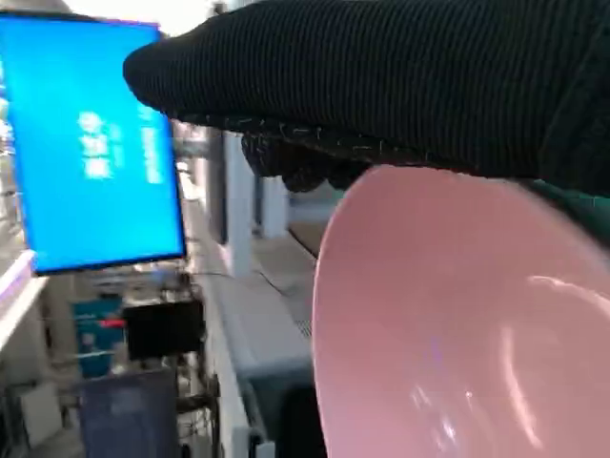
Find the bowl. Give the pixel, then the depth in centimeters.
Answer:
[457, 324], 17.6 centimeters

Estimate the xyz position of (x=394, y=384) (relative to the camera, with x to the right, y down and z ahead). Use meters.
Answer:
(0.045, 0.078, 0.191)

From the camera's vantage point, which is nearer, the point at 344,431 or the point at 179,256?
the point at 344,431

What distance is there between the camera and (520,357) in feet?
0.510

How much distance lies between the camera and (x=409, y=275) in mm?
176

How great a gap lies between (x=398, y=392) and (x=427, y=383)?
1.5cm

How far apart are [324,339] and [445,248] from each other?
0.079 metres

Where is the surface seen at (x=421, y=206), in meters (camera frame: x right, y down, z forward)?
(0.046, -0.008, 0.150)

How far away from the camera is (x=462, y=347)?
17.7 cm

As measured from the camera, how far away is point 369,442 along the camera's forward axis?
18.7 cm

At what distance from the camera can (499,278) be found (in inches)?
5.99

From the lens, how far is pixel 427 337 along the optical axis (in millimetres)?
185

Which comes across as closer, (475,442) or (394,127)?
(394,127)

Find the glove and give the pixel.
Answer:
(400, 86)

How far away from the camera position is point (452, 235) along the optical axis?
152mm

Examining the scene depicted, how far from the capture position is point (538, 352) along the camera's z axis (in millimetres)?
149

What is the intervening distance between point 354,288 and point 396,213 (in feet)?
0.157

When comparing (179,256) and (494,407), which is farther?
(179,256)
